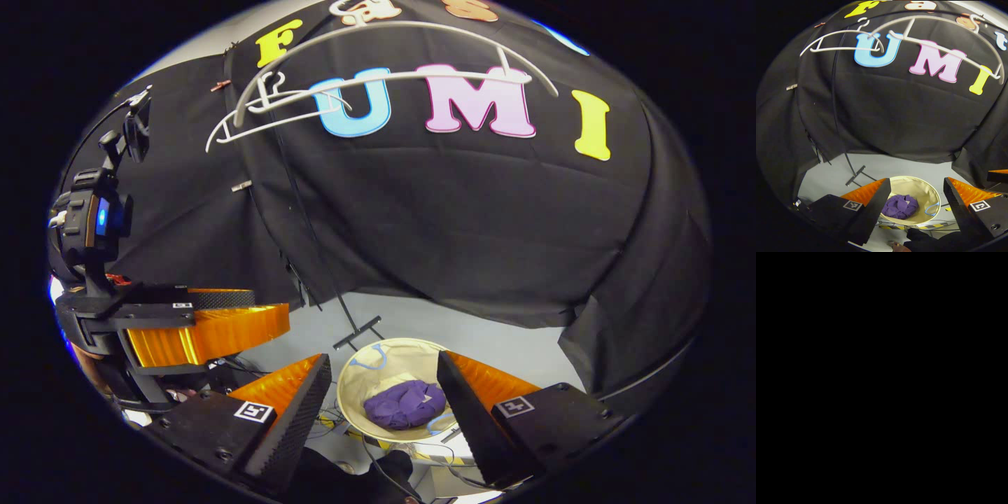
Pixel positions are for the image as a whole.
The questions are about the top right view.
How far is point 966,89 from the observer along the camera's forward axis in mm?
610

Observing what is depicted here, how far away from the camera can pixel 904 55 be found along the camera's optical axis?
0.566m

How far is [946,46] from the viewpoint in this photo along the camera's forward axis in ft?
1.508

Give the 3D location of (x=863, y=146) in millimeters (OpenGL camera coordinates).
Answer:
(-192, -230, -1098)

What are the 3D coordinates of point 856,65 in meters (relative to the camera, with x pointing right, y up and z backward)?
(-0.204, 0.442, -0.641)

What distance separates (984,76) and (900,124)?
2.712 feet

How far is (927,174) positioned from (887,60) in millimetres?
1112

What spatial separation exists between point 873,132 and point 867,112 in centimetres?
21.4

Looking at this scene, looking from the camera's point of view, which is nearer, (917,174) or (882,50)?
(882,50)

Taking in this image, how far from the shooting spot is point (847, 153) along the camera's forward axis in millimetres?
1176

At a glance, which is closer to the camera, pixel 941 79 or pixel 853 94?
pixel 941 79

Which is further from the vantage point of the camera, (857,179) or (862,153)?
(862,153)

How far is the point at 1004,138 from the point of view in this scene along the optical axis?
51.6cm

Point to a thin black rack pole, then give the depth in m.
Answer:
[834, 103], 0.532 m

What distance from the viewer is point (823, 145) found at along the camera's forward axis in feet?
3.370

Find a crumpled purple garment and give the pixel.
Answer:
[899,206]

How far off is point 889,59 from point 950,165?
1234 mm

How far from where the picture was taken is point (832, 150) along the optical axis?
111.1 centimetres

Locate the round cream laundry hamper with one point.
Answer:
(923,185)

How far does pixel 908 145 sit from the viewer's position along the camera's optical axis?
100.0 centimetres
